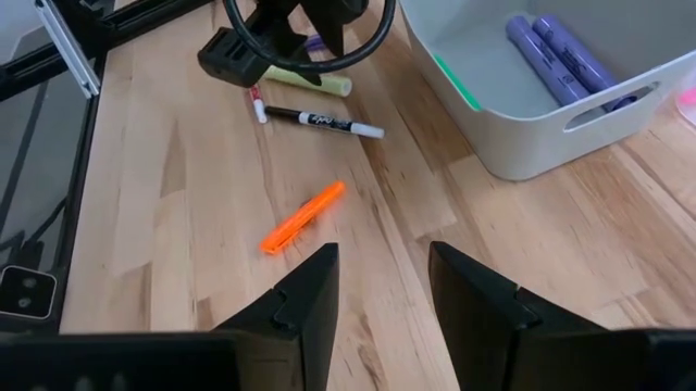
The depth of the orange marker seen at (302, 217) is 11.6 inches.
In the comparison between point (626, 122) and point (174, 191), the closer to the camera is point (626, 122).
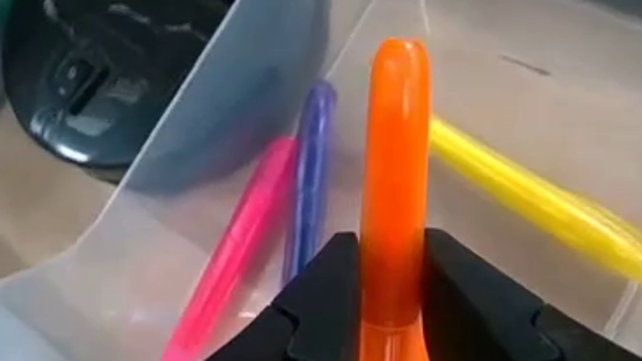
The depth of the orange marker seen at (395, 156) is 3.9 inches.
In the comparison between point (227, 35) and point (106, 251), the closer to the camera is point (227, 35).
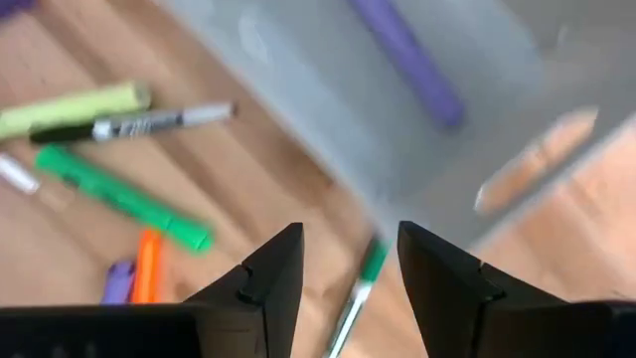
The depth of the green-capped white marker seen at (358, 292) is 8.3 inches.
In the comparison between point (155, 259) and point (460, 124), the closer to the camera is point (460, 124).
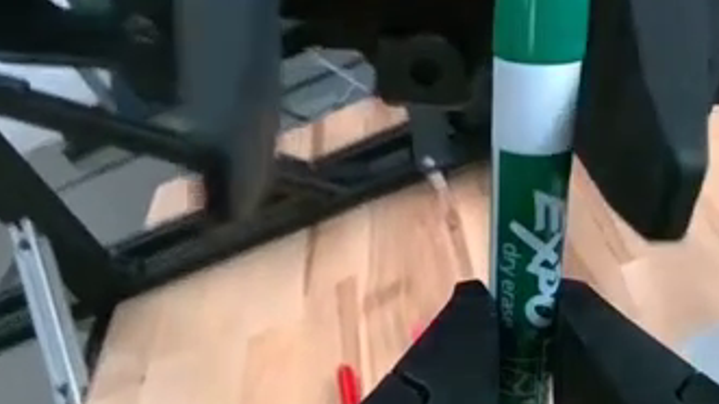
The depth of point (292, 379) is 19.1 inches.
